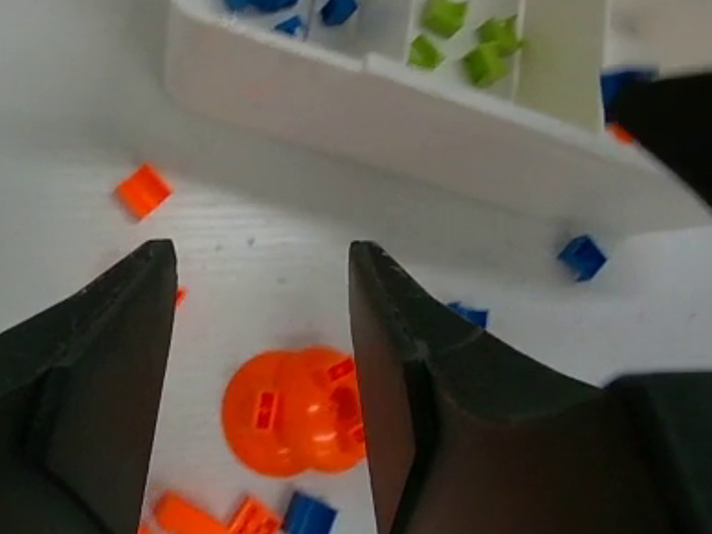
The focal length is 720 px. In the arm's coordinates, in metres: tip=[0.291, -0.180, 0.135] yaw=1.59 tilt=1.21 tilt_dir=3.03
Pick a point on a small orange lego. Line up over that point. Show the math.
Small orange lego: pixel (178, 514)
Spot straight below the gripper: (173, 321)
Gap right in the image ≈ 0.003 m
Gap up in the image ≈ -0.067 m
Image right, in the arm's axes = (cos(yaw), sin(yaw)) = (cos(1.59), sin(1.59)) = (-0.019, 1.000)
Image up, in the arm's axes = (-sin(yaw), cos(yaw)) = (-1.000, -0.019)
Move = gap right * image right + gap up * image up = 0.003 * (-0.019, 1.000) + (-0.067) * (-1.000, -0.019) = (0.067, 0.004) m
Goal = tip + move = (0.291, -0.180) + (0.067, 0.004) = (0.358, -0.176) m
Length of the move = sqrt(0.067^2 + 0.004^2) = 0.067 m
Lined up already (within 0.02 m)? 0.067 >= 0.02, so no
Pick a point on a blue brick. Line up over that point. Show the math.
Blue brick: pixel (309, 520)
Spot straight below the gripper: (173, 321)
Gap right in the image ≈ 0.053 m
Gap up in the image ≈ -0.072 m
Image right, in the arm's axes = (cos(yaw), sin(yaw)) = (cos(1.59), sin(1.59)) = (-0.019, 1.000)
Image up, in the arm's axes = (-sin(yaw), cos(yaw)) = (-1.000, -0.019)
Move = gap right * image right + gap up * image up = 0.053 * (-0.019, 1.000) + (-0.072) * (-1.000, -0.019) = (0.071, 0.054) m
Goal = tip + move = (0.291, -0.180) + (0.071, 0.054) = (0.362, -0.126) m
Length of the move = sqrt(0.071^2 + 0.054^2) = 0.089 m
Lined up already (within 0.02 m)? 0.089 >= 0.02, so no
